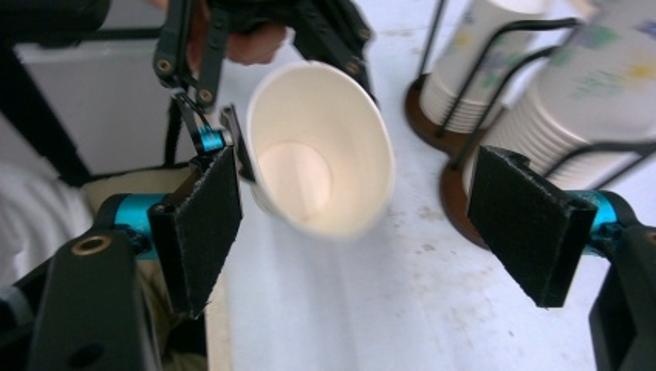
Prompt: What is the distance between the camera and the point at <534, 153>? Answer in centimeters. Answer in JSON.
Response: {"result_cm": 20.7}

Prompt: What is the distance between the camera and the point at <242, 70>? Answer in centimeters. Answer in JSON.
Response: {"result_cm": 36.3}

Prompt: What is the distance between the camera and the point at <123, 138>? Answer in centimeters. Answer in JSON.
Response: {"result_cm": 105.3}

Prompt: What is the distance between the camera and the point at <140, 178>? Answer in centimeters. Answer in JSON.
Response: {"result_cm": 39.5}

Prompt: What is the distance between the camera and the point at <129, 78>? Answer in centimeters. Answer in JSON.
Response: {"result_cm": 117.9}

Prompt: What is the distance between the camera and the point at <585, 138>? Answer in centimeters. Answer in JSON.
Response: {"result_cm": 18.2}

